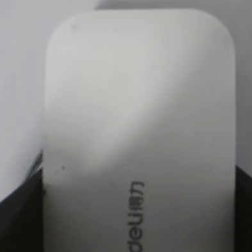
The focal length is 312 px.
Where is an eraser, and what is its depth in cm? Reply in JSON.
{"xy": [138, 138], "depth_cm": 9.7}
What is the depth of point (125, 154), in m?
0.097
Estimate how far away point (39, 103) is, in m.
0.152
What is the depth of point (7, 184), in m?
0.156
